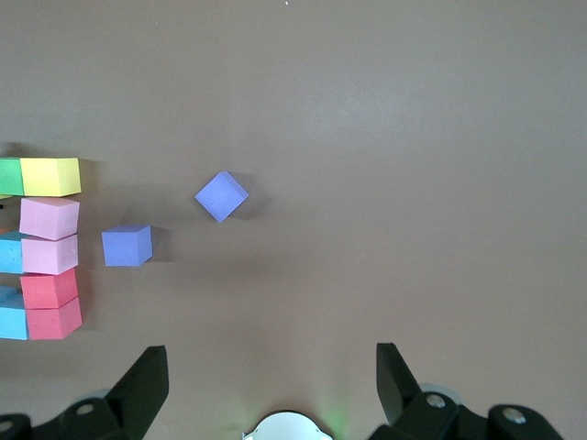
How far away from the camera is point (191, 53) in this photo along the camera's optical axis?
1.967ft

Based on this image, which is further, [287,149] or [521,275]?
[521,275]

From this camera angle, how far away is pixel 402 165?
63.3cm

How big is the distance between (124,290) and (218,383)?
0.877 ft

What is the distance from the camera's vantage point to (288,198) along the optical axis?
64.7cm

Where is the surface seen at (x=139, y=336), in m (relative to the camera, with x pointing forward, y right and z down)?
(0.704, -0.311, 0.230)

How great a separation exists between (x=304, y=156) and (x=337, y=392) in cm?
48.1

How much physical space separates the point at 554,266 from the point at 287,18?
0.663 m

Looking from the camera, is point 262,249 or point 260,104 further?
point 262,249

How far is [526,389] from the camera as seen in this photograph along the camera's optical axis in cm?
71.7

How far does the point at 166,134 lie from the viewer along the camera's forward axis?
62.5cm

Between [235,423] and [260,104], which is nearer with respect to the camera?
[260,104]

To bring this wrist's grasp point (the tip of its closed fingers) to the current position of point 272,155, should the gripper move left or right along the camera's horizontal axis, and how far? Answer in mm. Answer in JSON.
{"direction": "left", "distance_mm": 30}

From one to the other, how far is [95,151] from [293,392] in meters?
0.601

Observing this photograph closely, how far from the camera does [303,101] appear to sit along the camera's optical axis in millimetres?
614

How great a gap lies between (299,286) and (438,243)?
0.897ft

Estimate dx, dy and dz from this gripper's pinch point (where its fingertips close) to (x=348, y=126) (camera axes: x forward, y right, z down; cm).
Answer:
(45.8, 10.3, -22.6)

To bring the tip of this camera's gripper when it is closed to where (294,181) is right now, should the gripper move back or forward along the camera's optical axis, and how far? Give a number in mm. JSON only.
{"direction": "forward", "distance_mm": 477}

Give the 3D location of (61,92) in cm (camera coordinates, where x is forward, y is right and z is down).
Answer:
(61.3, -40.8, -22.6)

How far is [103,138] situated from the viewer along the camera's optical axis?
0.628 metres

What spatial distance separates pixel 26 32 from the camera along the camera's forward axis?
23.43 inches

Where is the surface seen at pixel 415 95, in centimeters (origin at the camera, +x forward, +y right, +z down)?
(61.0, 20.6, -21.8)

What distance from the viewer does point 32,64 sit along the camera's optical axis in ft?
1.984

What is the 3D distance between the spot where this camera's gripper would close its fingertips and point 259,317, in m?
0.547
